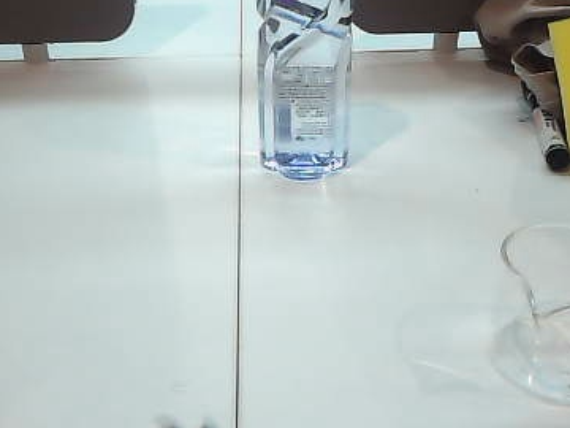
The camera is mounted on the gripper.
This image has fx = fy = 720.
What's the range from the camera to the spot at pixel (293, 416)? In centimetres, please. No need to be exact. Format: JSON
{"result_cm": 31}
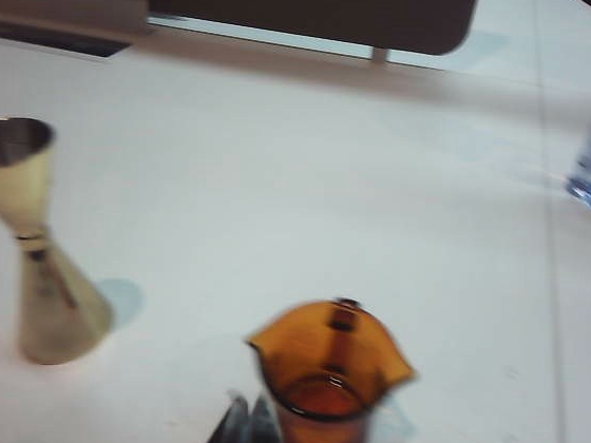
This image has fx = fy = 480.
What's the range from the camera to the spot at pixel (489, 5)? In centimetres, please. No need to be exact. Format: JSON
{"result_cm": 86}
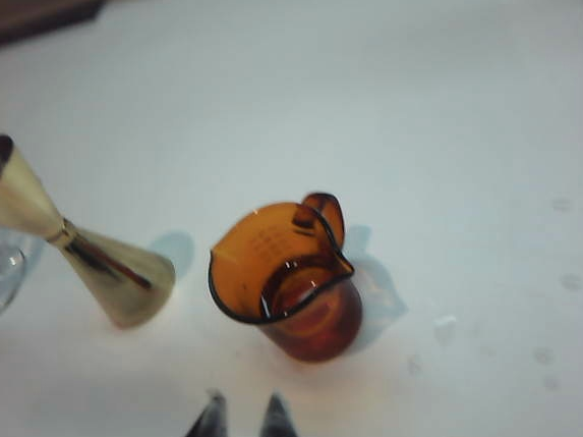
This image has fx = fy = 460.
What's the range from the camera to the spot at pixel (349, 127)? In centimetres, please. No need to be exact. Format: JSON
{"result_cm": 32}
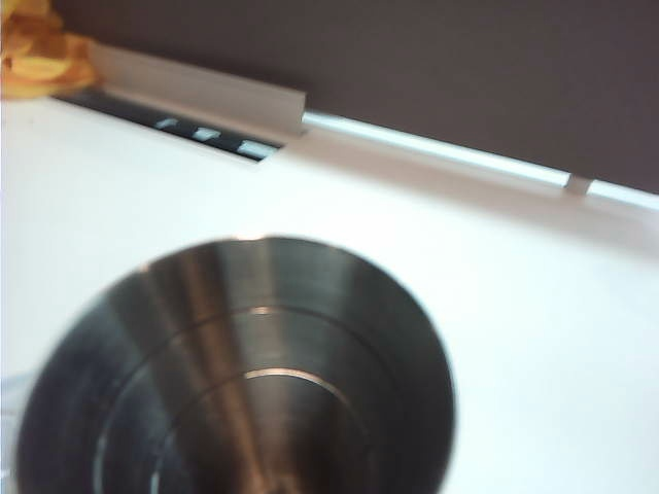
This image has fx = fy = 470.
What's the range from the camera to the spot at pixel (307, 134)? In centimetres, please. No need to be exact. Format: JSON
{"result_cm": 60}
